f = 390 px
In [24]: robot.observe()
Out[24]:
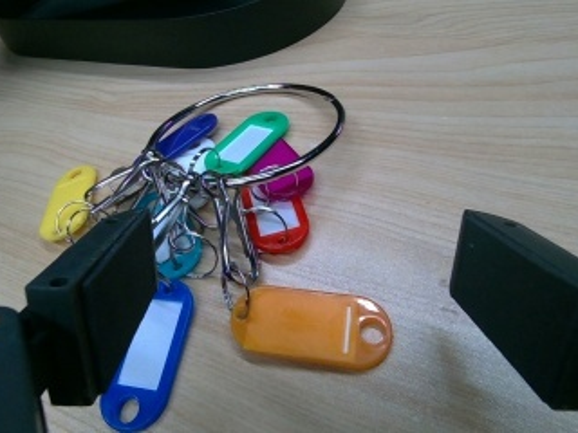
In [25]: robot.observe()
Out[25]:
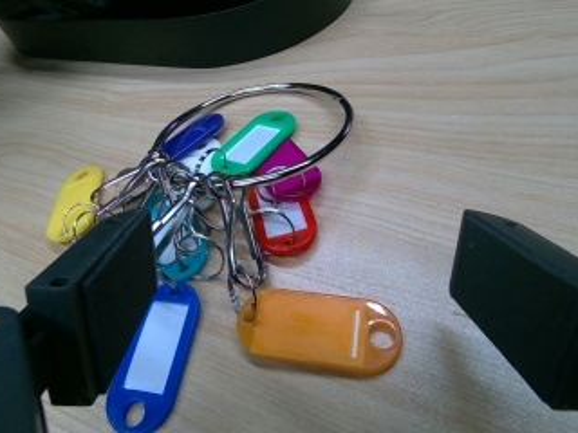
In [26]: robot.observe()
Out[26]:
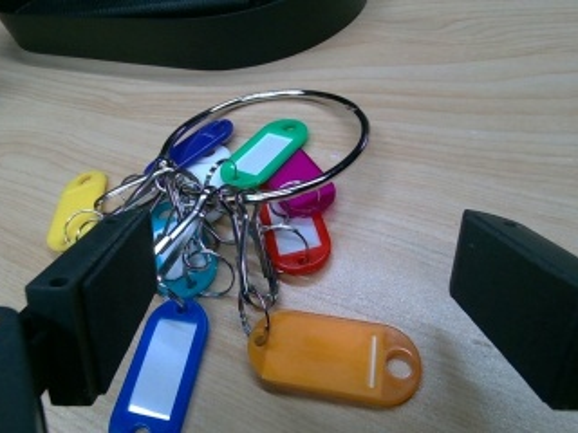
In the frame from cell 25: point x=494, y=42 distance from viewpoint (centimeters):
19
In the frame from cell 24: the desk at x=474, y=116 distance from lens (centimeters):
17
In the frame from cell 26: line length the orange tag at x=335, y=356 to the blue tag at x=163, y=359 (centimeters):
5
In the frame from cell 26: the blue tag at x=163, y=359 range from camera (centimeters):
12
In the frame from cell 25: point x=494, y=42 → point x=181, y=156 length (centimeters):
16
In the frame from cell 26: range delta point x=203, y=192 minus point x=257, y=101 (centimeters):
-7
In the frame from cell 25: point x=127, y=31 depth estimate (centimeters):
22
